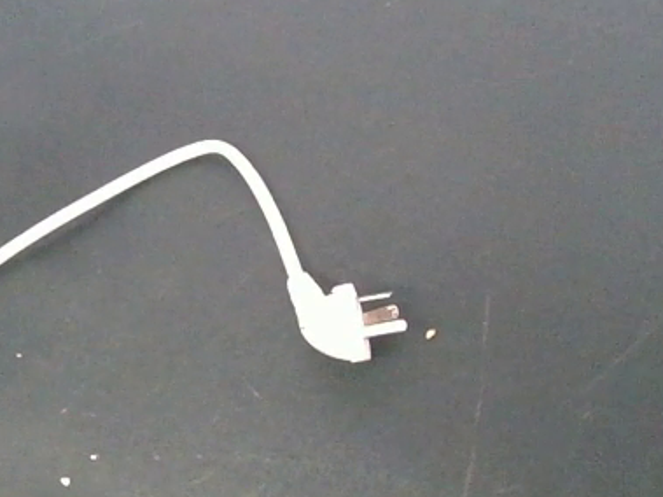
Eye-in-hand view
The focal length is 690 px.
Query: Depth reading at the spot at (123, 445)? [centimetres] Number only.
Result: 31.3
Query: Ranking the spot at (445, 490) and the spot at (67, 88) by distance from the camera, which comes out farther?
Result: spot at (67, 88)
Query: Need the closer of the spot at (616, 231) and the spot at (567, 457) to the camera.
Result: spot at (567, 457)
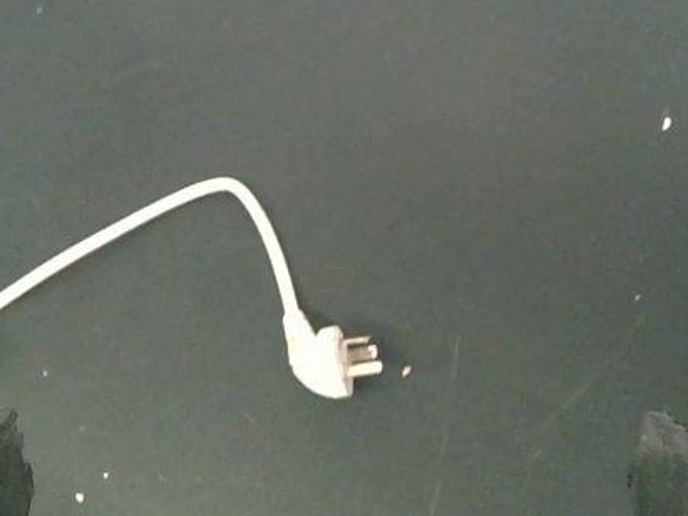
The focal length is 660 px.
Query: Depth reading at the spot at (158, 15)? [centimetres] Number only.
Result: 52.3
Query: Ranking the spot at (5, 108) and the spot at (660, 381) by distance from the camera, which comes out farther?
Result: spot at (5, 108)
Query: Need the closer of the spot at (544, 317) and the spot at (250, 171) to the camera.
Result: spot at (544, 317)
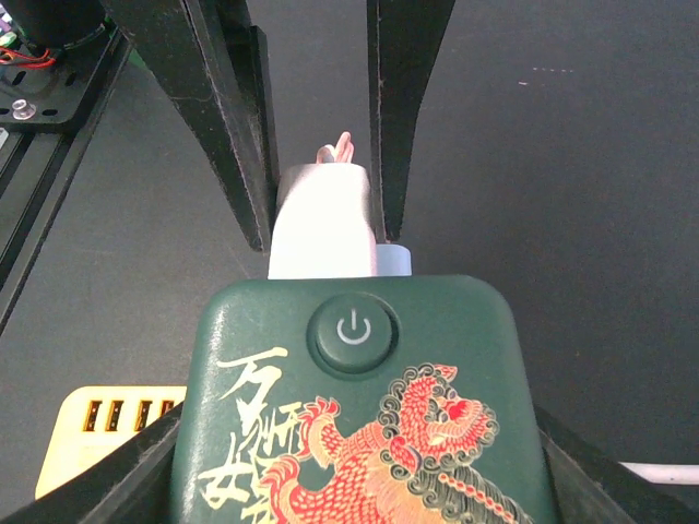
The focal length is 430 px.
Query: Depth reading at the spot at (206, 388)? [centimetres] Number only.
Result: 7.0
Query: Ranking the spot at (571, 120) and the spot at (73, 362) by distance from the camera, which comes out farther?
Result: spot at (571, 120)
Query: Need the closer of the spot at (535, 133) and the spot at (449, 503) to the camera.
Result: spot at (449, 503)
